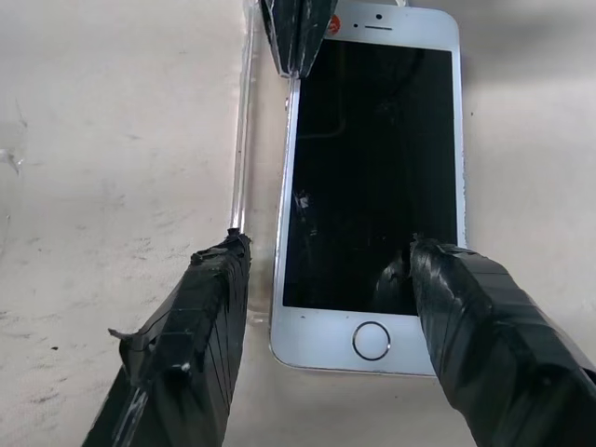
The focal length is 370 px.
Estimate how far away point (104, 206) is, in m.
0.12
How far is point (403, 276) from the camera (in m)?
0.10
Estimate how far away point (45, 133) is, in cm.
12.3
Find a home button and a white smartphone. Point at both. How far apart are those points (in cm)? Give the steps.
Home button: pixel (371, 342), depth ≈ 9.8 cm
White smartphone: pixel (373, 171), depth ≈ 11.2 cm
Gap in the image plane ≈ 4.8 cm
Depth gap = 11.2 - 9.8 = 1.4 cm
Straight-line distance = √(gap in the image plane² + depth gap²) = √(4.8² + 1.4²) = 5.0 cm
